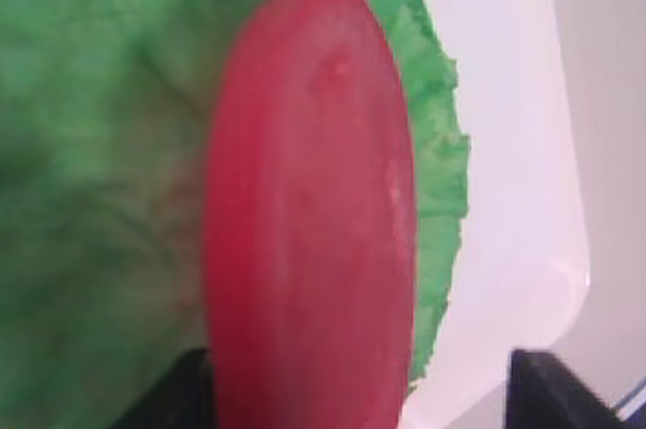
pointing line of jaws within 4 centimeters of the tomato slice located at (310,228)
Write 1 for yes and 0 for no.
1
